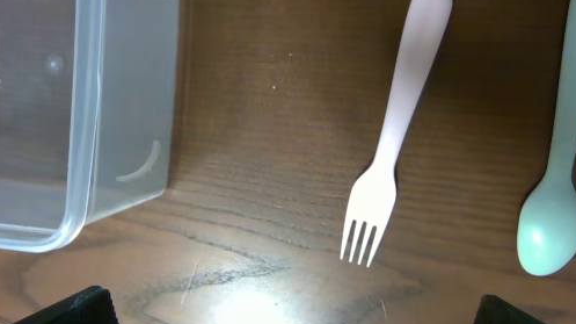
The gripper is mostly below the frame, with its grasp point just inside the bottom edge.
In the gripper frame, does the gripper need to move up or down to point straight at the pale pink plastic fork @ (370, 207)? down
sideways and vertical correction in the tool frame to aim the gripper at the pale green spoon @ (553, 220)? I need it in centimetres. right by 14.2 and down by 3.0
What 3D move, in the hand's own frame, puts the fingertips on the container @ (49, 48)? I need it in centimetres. left by 15.7, up by 5.1 and forward by 18.4
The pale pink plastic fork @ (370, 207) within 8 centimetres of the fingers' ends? Nope.
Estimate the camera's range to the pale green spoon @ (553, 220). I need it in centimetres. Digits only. 20.1
